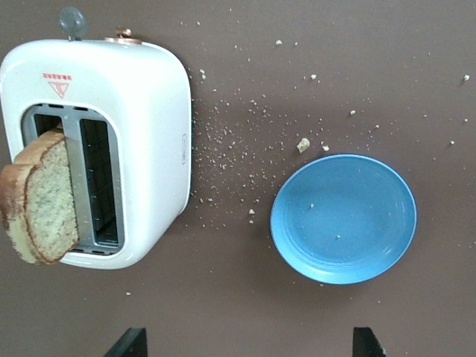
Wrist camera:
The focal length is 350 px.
* **breadth of the blue plate at (343, 216):** 196mm
